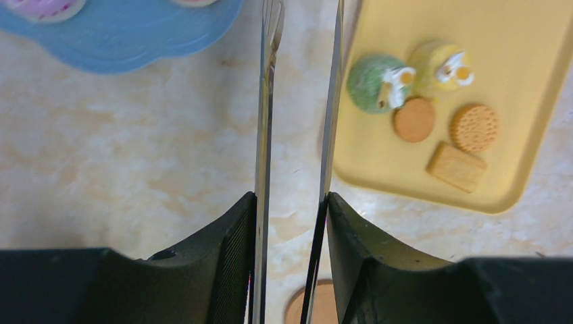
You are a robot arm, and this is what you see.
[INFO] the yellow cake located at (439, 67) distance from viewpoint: 9.9 inches
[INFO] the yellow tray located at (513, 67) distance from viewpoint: 11.5 inches
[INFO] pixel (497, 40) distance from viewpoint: 11.2 inches
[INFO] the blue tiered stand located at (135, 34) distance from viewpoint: 9.6 inches
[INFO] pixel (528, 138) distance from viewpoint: 12.0 inches
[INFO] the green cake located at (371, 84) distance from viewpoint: 9.9 inches
